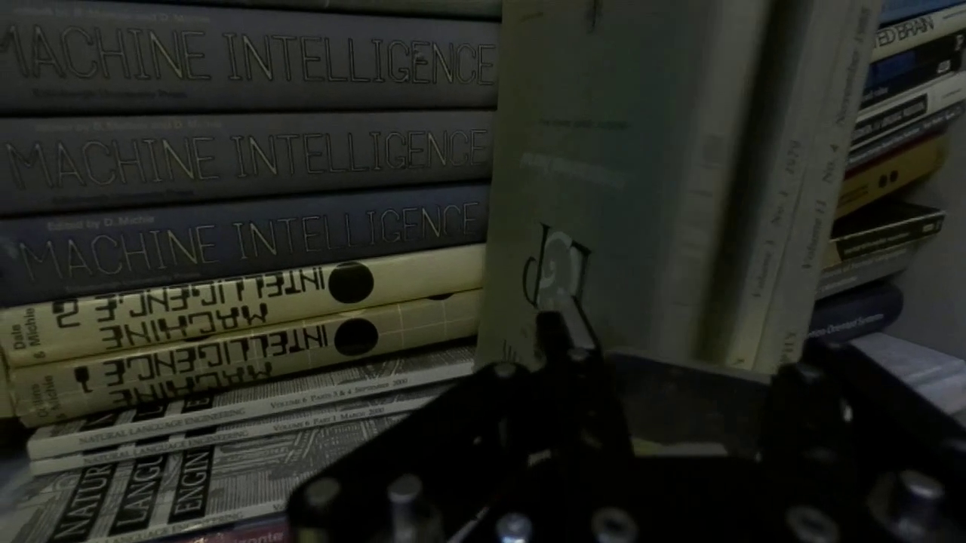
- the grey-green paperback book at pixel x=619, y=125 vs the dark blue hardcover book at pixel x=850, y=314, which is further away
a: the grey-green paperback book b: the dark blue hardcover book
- b
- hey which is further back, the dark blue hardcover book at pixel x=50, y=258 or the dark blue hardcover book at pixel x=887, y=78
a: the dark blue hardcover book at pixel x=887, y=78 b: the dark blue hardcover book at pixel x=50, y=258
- a
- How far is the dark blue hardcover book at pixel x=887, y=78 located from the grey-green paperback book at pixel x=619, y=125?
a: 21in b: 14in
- b
